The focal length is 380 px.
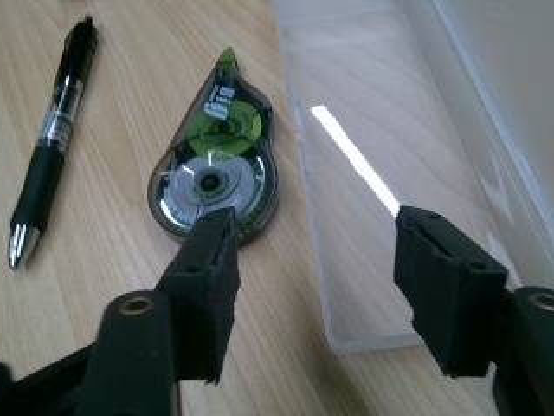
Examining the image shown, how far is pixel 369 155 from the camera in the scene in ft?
0.510

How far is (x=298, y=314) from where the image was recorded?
5.06 inches

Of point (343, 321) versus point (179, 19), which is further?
point (179, 19)

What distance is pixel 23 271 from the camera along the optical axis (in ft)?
0.490

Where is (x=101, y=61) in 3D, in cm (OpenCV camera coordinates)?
(-9.5, -7.9, 20.4)

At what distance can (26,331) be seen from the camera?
13.7cm

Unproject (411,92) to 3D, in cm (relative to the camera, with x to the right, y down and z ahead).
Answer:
(6.1, -5.2, 16.9)

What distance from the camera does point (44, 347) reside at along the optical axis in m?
0.134

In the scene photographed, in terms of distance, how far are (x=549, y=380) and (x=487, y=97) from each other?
0.145 m

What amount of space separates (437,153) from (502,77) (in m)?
0.054

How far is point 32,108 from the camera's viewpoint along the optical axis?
193 mm

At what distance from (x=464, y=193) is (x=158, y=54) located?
16.6 cm

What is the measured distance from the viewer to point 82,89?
19.2 cm

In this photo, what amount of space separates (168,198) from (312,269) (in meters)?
0.059

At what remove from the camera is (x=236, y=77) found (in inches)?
6.70

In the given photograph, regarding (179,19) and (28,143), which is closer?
(28,143)

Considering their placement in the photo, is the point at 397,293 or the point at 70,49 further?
the point at 70,49
